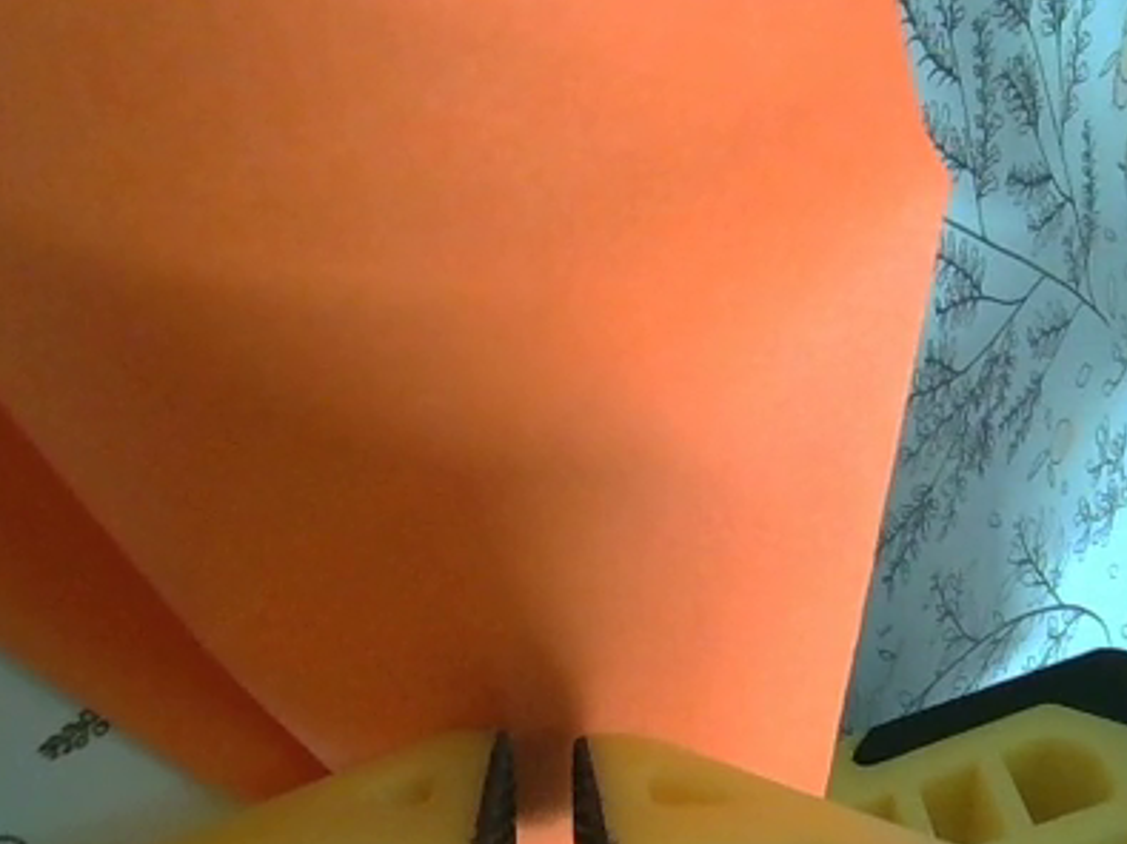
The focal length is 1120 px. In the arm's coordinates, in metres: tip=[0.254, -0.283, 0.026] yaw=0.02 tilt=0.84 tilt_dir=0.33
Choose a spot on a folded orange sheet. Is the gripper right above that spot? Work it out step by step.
Folded orange sheet: pixel (400, 203)
Going straight down, the gripper lands at: (508, 762)
Error right in the picture ≈ -0.009 m
Error up in the picture ≈ 0.048 m
Picture right, in the arm's axes = (cos(yaw), sin(yaw)) = (cos(0.02), sin(0.02)) = (1.000, 0.020)
Picture up, in the arm's axes = (-sin(yaw), cos(yaw)) = (-0.020, 1.000)
Move = error right * picture right + error up * picture up = -0.009 * (1.000, 0.020) + 0.048 * (-0.020, 1.000) = (-0.010, 0.048) m
Target = tip + move = (0.254, -0.283) + (-0.010, 0.048) = (0.244, -0.235) m
Distance to move = sqrt((-0.010)^2 + 0.048^2) = 0.049 m
Lined up (within 0.02 m)? 0.049 >= 0.02, so no
